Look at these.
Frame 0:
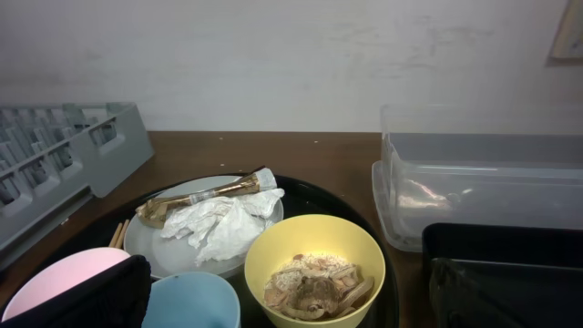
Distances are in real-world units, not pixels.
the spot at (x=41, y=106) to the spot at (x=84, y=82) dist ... 11.5cm
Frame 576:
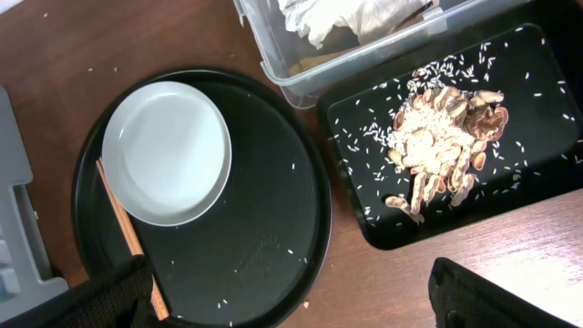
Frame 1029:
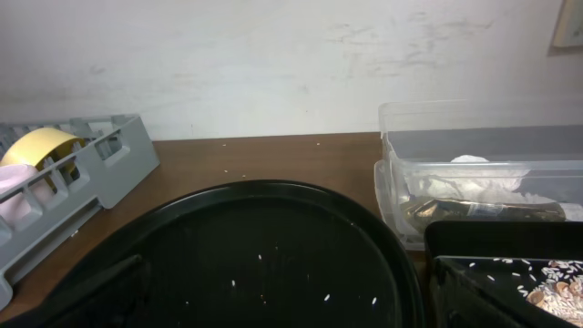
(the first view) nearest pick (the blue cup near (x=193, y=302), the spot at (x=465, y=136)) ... The blue cup near (x=193, y=302)
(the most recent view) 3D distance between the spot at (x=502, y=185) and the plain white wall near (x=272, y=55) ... 43.6cm
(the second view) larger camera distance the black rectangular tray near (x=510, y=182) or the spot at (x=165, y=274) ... The spot at (x=165, y=274)
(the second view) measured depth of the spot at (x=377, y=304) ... 35.2cm
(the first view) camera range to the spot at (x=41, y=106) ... 57.0cm
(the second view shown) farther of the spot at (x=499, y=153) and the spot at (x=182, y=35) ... The spot at (x=182, y=35)
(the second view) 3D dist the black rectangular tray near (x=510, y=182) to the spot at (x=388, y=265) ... 16.4cm
